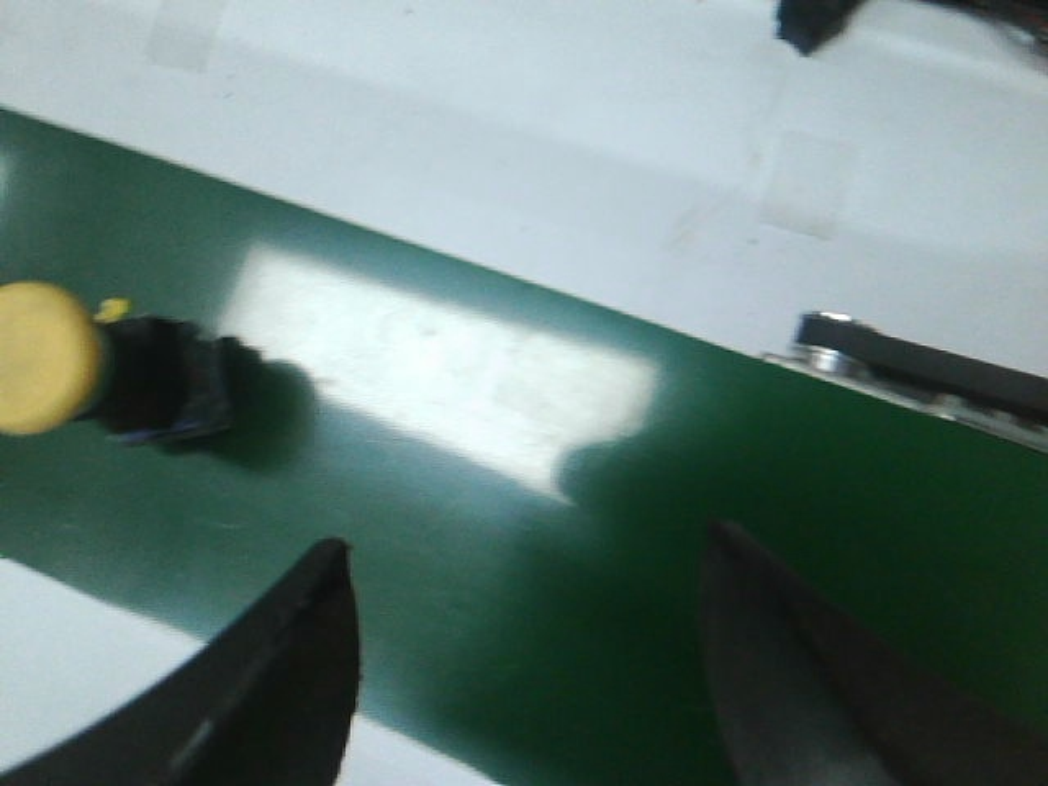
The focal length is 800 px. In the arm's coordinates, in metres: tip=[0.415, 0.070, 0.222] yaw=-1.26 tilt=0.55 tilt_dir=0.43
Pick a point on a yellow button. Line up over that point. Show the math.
Yellow button: at (49, 339)
Going straight down, the gripper lands at: (568, 558)
Offset right in the picture ≈ -0.112 m
Offset up in the picture ≈ 0.054 m
Picture right, in the arm's axes = (cos(yaw), sin(yaw)) = (cos(-1.26), sin(-1.26)) = (0.306, -0.952)
Picture up, in the arm's axes = (-sin(yaw), cos(yaw)) = (0.952, 0.306)
Move = offset right × picture right + offset up × picture up = -0.112 × (0.306, -0.952) + 0.054 × (0.952, 0.306) = (0.017, 0.123) m
Target = tip + move = (0.415, 0.070) + (0.017, 0.123) = (0.432, 0.193) m
Length of the move = √(0.017² + 0.123²) = 0.124 m
Lined up before the move (within 0.02 m)? 0.124 ≥ 0.02, so no
